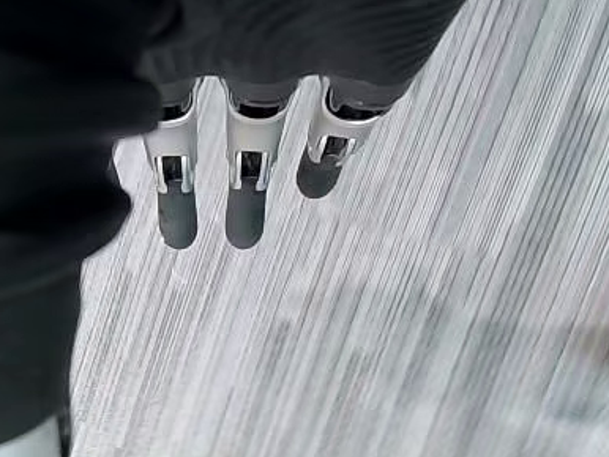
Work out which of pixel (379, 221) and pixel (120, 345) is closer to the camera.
Pixel (379, 221)
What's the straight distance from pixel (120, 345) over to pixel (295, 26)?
~73.4 cm
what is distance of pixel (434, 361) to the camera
~54.9 cm
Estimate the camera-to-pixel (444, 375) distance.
~54.4 cm
